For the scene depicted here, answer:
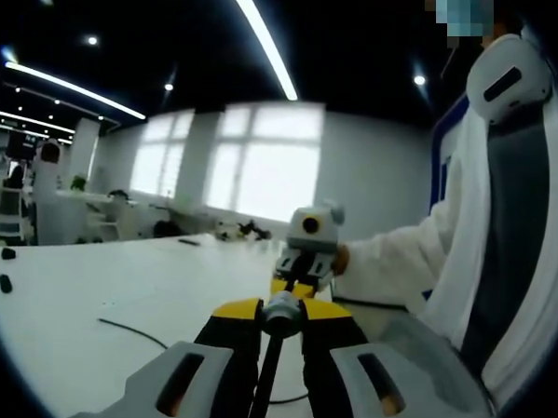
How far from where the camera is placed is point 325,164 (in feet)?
8.313

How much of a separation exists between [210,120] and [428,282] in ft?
11.464

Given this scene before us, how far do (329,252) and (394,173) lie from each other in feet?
8.369

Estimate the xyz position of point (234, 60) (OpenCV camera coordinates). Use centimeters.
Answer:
(-63.8, -210.5, 218.0)

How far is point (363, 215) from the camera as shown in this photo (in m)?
2.386

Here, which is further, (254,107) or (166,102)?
(166,102)

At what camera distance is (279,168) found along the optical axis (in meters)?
2.686

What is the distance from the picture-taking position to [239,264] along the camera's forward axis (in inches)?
43.31

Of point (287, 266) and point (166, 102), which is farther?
point (166, 102)

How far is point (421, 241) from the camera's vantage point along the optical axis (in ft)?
1.021

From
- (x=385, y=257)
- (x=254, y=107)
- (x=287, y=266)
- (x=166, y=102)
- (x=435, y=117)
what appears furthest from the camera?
(x=166, y=102)

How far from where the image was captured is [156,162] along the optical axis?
3256 mm

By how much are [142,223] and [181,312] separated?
169.8 centimetres

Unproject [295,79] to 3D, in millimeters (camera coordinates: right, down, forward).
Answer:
(243, -1896, 2443)

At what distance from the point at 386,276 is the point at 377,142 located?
2562 mm

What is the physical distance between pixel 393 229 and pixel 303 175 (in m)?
1.416

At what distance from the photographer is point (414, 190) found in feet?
7.266

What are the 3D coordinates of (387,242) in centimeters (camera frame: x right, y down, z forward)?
(20.5, 6.3, 33.1)

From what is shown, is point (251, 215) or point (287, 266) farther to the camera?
point (251, 215)

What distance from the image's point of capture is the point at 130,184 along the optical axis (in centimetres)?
343.8

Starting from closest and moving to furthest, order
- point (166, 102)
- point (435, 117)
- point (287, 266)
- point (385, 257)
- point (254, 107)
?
1. point (287, 266)
2. point (385, 257)
3. point (435, 117)
4. point (254, 107)
5. point (166, 102)

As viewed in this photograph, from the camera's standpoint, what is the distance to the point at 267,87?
2771mm

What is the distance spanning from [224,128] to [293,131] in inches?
44.69
